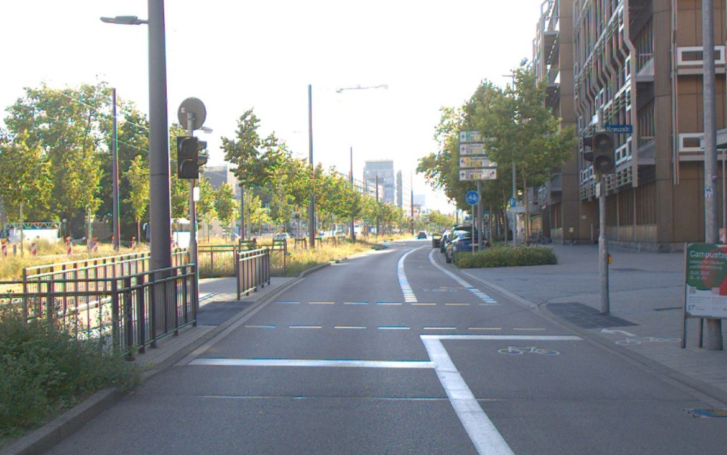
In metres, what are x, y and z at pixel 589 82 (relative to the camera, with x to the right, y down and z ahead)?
(15.38, -9.37, 68.18)

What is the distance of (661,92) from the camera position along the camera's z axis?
165ft

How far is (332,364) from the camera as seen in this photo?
11.3 metres

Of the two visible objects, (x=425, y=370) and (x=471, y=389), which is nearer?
(x=471, y=389)

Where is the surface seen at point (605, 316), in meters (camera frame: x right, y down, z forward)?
(4.10, 1.44, 16.98)

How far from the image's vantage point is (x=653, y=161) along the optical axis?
166 ft

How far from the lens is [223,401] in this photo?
8918mm

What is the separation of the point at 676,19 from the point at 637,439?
46.0 meters

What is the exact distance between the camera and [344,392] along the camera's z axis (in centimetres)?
946

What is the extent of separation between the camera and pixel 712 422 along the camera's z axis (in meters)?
8.10

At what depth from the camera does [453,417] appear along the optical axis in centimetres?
828

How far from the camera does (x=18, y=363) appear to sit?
297 inches

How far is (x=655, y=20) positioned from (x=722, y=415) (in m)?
45.1

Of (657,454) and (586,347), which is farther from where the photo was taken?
(586,347)

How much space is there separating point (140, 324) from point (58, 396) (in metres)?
3.93

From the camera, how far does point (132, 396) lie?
9.06 metres

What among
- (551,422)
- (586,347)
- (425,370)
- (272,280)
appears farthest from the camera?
(272,280)

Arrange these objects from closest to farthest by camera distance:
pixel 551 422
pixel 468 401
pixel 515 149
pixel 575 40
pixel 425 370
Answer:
1. pixel 551 422
2. pixel 468 401
3. pixel 425 370
4. pixel 515 149
5. pixel 575 40

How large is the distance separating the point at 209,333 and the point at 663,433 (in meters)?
8.27

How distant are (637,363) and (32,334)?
22.4 feet

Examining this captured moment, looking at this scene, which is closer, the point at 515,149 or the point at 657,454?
the point at 657,454

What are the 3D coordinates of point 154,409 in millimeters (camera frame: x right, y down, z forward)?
(-1785, 1475, 8584)

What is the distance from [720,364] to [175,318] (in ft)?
24.0
